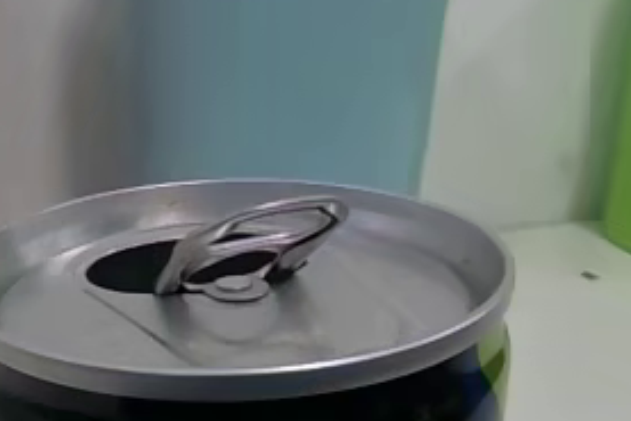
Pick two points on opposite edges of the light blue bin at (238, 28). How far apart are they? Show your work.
Physical size ≈ 13.9 cm
Edge pixels: (127, 28), (439, 45)
Size in the image = sqrt((439 - 127)^2 + (45 - 28)^2) = 312 px
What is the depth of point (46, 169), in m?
0.497
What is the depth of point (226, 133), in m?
0.381
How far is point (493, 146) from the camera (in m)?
0.642
